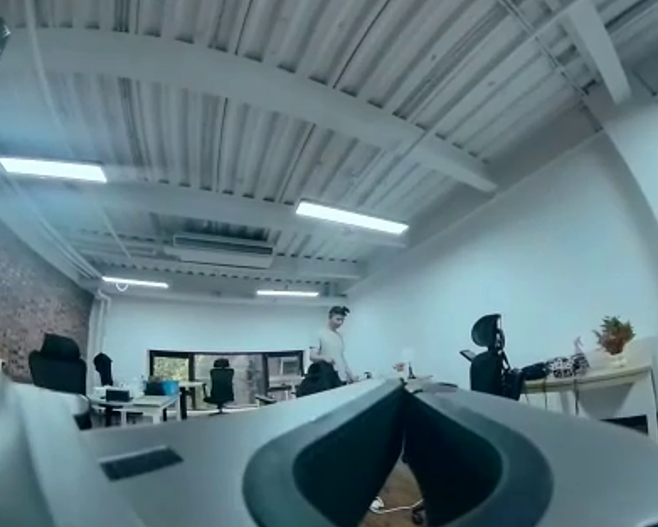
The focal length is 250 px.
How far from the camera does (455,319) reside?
2922mm

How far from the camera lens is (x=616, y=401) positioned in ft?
3.591

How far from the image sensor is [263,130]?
2170 millimetres

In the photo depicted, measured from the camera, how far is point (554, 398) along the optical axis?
5.371ft

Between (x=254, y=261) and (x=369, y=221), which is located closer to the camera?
(x=369, y=221)

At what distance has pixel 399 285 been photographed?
4.107 meters

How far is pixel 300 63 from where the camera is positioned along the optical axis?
1.566 meters

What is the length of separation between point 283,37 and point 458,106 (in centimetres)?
149.0

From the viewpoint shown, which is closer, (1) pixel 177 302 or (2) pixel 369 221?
(2) pixel 369 221

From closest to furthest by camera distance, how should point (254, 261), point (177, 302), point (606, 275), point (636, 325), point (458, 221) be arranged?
point (636, 325), point (606, 275), point (458, 221), point (254, 261), point (177, 302)

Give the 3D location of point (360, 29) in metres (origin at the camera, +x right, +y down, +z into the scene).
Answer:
(0.104, -1.512, 1.305)

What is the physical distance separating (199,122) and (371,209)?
2261 mm

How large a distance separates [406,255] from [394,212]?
2.673ft

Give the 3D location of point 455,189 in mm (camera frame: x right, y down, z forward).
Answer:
(1613, -991, 2961)

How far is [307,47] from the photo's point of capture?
1.456 metres

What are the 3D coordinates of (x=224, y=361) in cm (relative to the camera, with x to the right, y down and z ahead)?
(-226.0, 201.9, 532.9)

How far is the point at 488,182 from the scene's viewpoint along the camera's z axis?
2.301 metres

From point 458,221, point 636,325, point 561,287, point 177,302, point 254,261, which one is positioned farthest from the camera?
point 177,302

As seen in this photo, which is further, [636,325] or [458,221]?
[458,221]

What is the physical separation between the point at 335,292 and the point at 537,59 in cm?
496.4

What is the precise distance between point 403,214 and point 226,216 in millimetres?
2340

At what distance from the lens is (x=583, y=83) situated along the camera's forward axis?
3.923ft

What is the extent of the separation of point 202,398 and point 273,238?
363.0 centimetres
